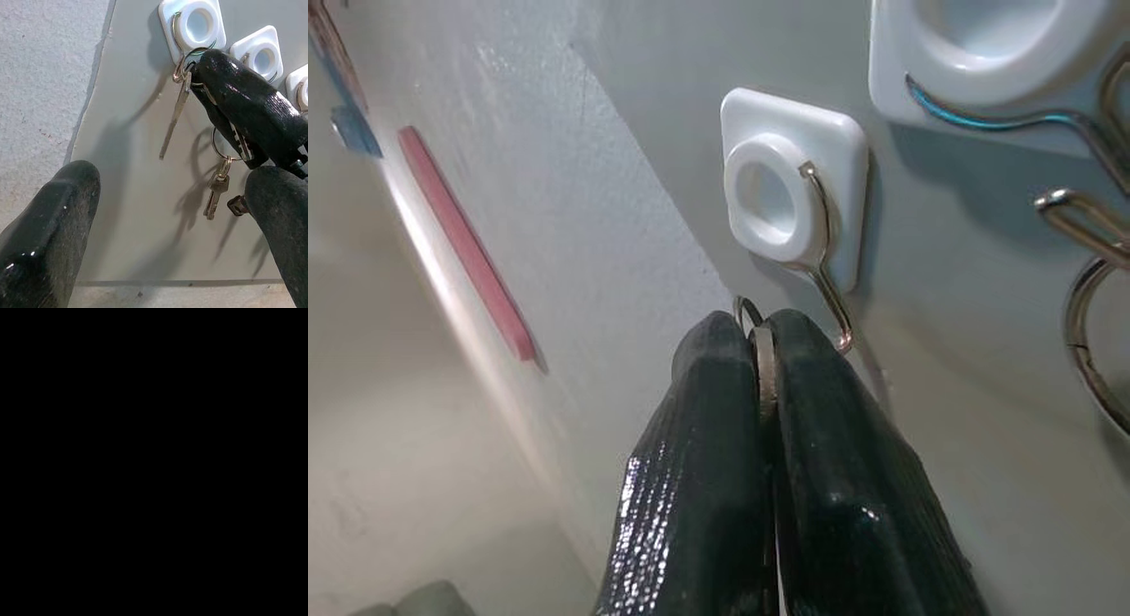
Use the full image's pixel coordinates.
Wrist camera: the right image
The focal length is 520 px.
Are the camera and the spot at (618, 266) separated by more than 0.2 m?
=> Yep
